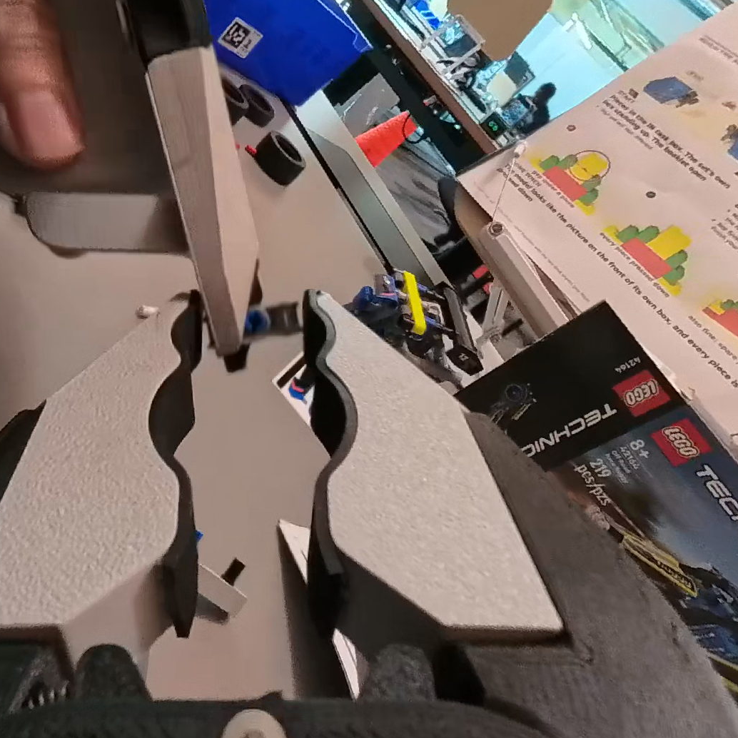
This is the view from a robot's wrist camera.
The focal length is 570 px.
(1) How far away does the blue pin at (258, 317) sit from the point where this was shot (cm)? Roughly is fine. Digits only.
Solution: 13
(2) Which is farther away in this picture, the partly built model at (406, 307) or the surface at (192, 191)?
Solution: partly built model at (406, 307)
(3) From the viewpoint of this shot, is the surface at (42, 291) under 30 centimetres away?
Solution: yep
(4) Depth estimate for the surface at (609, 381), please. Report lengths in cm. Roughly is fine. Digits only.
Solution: 36
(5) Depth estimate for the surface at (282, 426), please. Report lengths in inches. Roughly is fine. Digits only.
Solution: 12
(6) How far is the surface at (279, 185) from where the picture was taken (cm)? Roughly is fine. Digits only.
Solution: 49
